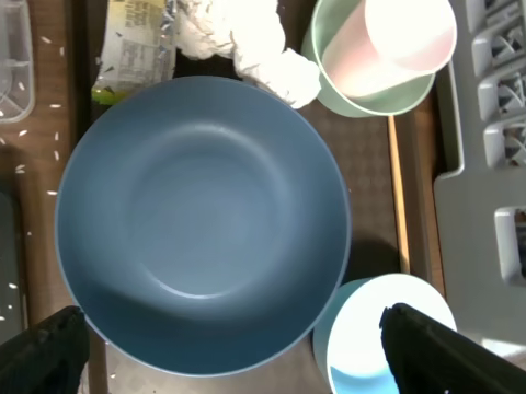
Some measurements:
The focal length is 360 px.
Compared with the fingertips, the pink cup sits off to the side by 111 mm to the right.
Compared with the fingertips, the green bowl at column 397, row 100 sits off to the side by 139 mm to the right.
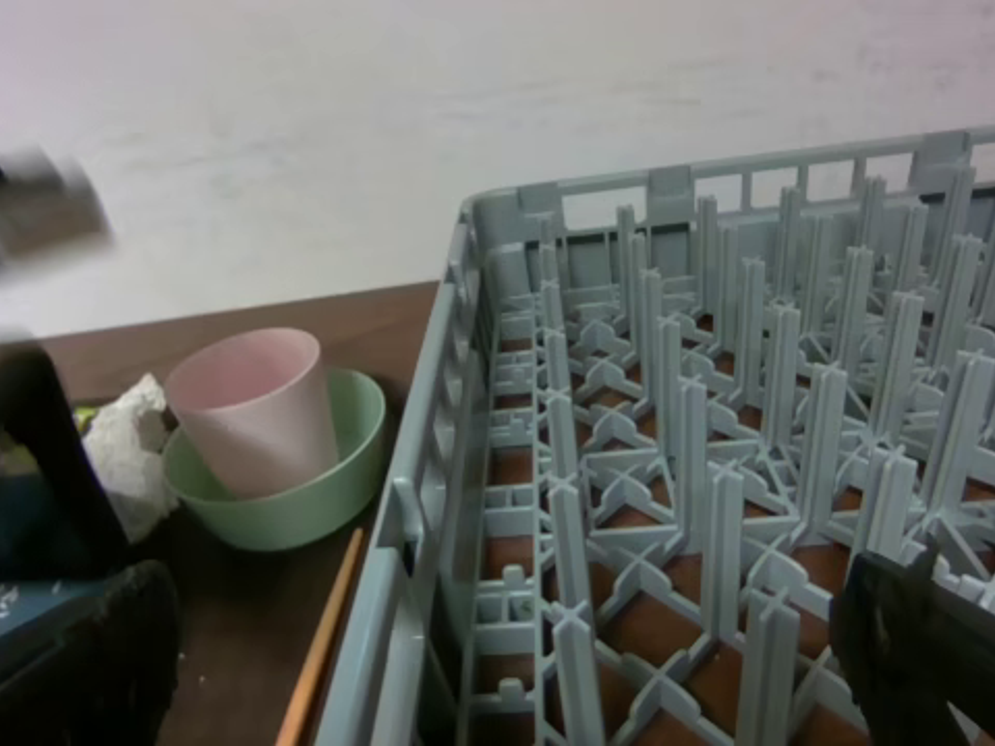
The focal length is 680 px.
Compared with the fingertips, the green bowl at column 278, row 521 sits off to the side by 103 mm to the left.
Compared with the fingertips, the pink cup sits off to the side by 135 mm to the left.
